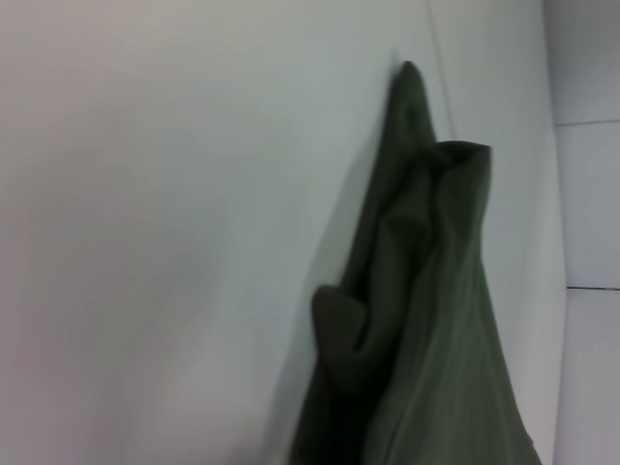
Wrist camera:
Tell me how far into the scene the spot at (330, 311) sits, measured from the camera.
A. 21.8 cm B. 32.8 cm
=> A. 21.8 cm
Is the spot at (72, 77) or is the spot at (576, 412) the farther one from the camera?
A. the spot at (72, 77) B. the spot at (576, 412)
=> B. the spot at (576, 412)
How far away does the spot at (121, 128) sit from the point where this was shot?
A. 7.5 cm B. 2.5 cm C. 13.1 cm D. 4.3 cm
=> C. 13.1 cm
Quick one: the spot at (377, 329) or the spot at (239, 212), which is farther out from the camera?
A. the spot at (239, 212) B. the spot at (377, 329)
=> B. the spot at (377, 329)
